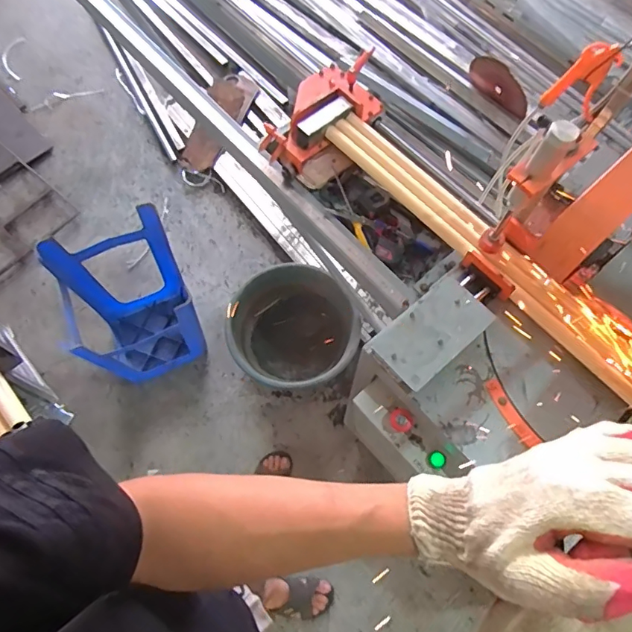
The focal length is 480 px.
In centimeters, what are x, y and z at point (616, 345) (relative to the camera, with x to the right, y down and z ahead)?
(50.4, 4.9, 81.1)

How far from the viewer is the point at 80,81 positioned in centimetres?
235.7

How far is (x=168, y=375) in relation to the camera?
1629 millimetres

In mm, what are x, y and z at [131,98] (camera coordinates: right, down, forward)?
(-817, -962, 2144)

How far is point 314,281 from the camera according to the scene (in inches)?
61.95

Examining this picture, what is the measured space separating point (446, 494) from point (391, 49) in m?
2.168

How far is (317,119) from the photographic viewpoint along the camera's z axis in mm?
1011

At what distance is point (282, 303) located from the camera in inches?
62.69

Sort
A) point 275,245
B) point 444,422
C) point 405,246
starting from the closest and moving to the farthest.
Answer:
point 444,422, point 405,246, point 275,245

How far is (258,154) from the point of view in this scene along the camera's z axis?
1106 millimetres

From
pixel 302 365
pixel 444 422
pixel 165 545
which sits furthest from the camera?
pixel 302 365

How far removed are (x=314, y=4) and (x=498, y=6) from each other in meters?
0.829

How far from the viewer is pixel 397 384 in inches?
32.86

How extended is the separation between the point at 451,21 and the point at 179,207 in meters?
1.414

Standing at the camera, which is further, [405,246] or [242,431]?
[242,431]

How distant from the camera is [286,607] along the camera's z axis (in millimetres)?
1295

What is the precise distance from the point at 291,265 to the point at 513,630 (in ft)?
4.434

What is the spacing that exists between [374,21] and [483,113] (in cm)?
74.0

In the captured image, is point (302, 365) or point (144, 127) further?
point (144, 127)

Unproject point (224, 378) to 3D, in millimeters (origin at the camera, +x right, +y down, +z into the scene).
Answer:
(-300, 204, 1588)

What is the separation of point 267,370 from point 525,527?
1352 millimetres

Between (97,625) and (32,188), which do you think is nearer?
(97,625)

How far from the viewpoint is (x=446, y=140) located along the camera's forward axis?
6.147ft
